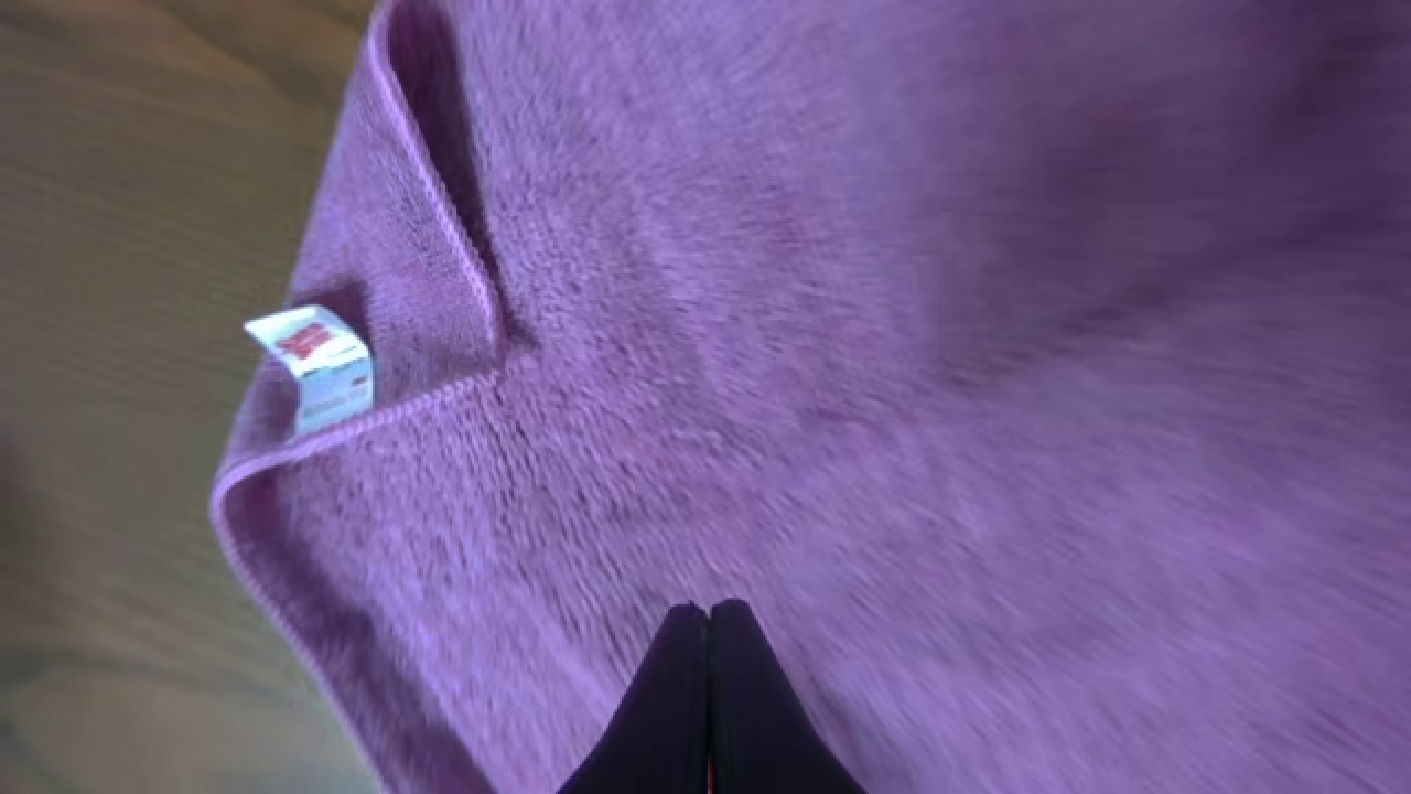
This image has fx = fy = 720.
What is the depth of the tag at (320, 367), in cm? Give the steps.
Physical size ≈ 3.1 cm
Edges: (292, 310), (345, 418)
Size in pixels = √((345 − 292)² + (418 − 310)²) = 120 px
Distance from the camera = focal length × physical size / size in pixels = 720 × 3.1 / 120 = 18.6 cm
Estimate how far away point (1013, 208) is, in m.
0.16
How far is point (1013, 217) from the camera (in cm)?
15.8
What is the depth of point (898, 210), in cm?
16.2
